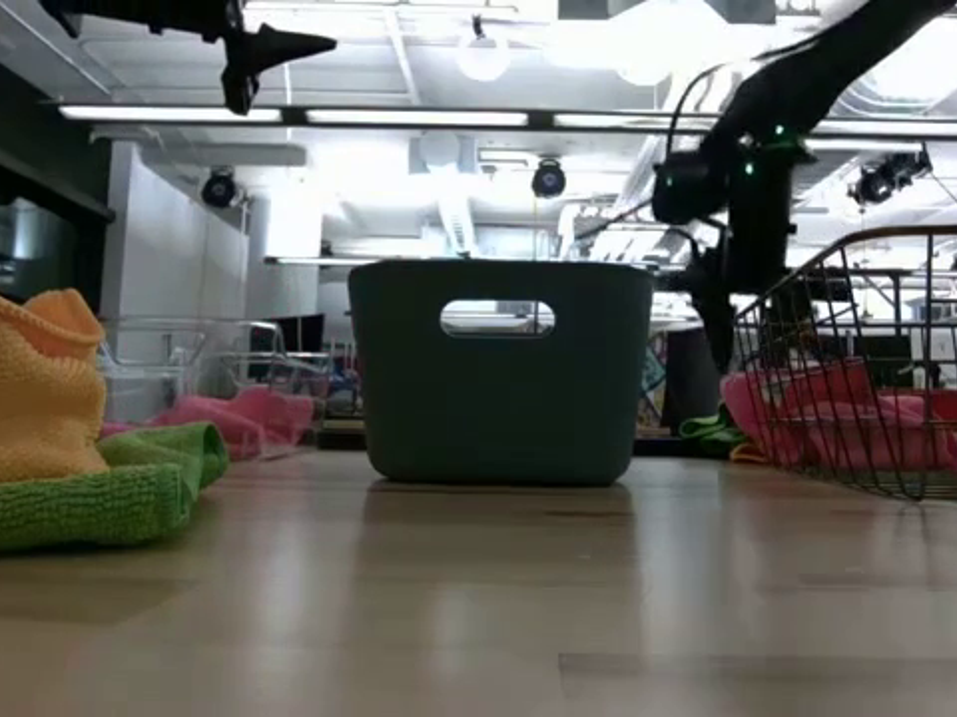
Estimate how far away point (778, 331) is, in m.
0.629
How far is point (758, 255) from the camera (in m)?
0.598
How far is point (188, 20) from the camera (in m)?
0.530
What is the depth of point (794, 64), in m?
0.577
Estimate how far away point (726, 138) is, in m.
0.606
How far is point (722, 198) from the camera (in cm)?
64.2
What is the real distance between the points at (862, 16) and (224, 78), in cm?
54.9
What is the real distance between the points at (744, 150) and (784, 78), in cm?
8.0
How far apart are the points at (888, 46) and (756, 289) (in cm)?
22.7
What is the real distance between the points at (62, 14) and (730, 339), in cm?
62.1
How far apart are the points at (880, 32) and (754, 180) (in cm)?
14.6
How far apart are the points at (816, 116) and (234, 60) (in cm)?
52.4
